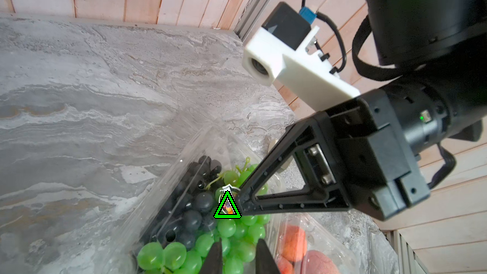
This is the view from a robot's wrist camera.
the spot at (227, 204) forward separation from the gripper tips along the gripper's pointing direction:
5 centimeters.
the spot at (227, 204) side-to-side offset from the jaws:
1 centimeter left.
